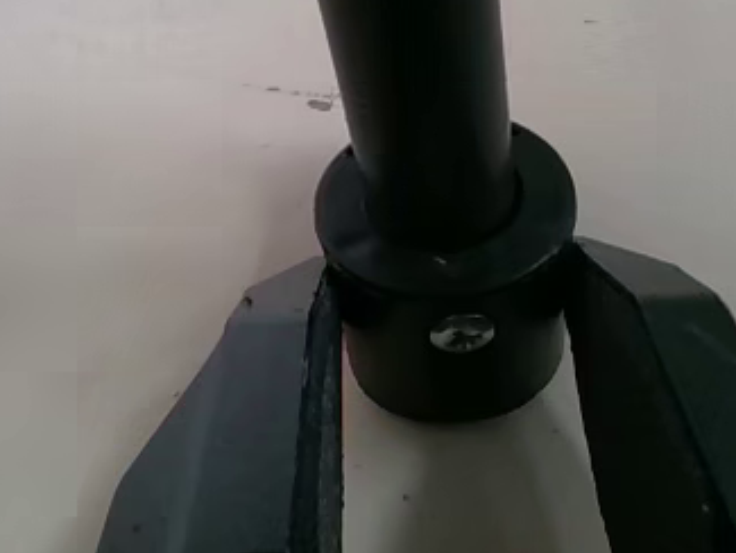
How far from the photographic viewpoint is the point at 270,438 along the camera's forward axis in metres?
0.067

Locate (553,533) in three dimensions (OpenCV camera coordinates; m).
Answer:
(0.020, 0.028, 0.101)

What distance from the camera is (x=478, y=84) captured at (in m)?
0.077

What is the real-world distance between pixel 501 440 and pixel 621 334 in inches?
1.26

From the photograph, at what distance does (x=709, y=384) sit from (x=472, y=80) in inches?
1.22

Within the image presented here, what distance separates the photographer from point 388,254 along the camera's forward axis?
3.55 inches

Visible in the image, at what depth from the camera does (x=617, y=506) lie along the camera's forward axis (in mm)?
81

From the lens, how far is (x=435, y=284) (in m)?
0.087

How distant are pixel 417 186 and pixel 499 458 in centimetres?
3.8

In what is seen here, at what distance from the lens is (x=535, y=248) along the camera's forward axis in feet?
0.288

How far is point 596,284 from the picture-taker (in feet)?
0.282

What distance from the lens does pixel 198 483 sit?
2.56 inches

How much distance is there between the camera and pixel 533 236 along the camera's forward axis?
89mm

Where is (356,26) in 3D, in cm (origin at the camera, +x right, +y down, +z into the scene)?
(-0.1, -2.1, 7.2)

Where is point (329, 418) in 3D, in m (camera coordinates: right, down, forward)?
(-0.003, 0.012, 0.078)

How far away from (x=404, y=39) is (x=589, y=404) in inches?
1.61
